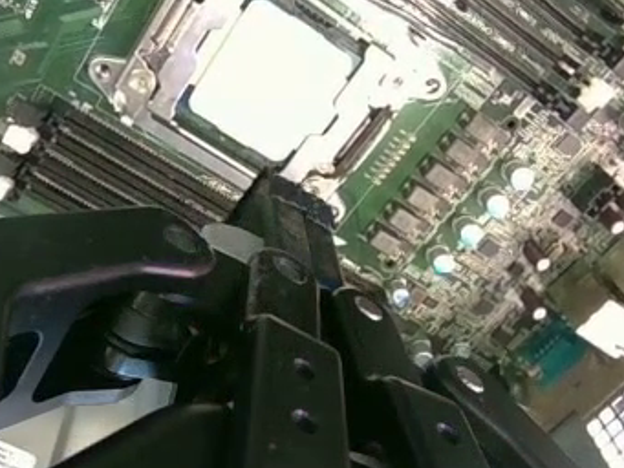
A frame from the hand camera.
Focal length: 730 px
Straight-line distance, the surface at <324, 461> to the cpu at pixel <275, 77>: 6.8 inches.
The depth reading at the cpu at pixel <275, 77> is 9.3 inches.
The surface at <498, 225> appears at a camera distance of 11.0 inches.
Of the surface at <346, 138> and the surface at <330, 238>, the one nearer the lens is the surface at <330, 238>.
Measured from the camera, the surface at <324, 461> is 3.2 inches away.
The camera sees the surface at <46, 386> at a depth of 4.0 inches.
